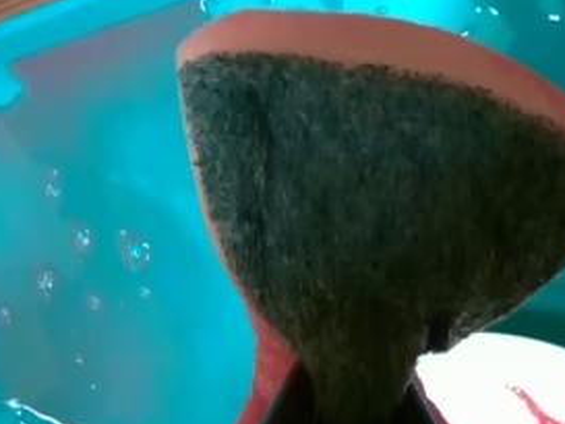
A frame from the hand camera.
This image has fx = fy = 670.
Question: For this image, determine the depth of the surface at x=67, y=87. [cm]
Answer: 31.3 cm

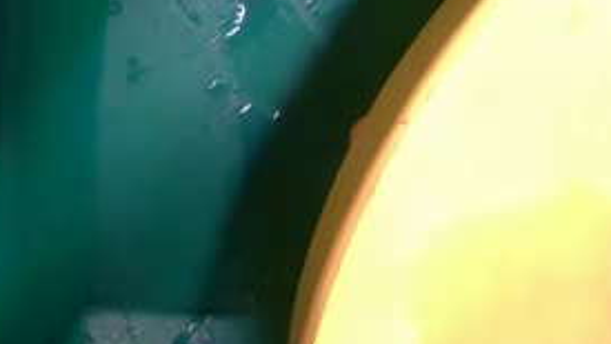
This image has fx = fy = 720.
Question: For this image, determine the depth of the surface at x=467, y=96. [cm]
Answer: 10.4 cm

